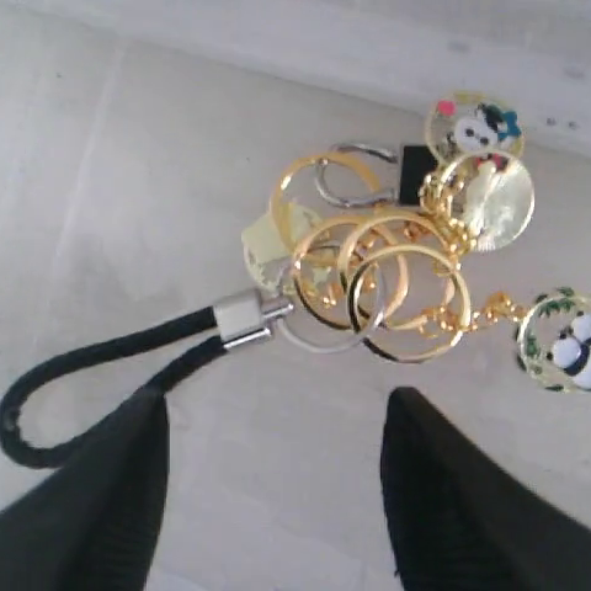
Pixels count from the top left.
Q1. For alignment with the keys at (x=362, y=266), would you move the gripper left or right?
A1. right

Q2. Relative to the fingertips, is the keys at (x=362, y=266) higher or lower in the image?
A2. higher

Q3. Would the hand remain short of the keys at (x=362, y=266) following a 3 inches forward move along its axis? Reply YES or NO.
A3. NO

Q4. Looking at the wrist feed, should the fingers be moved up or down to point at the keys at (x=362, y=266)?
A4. up

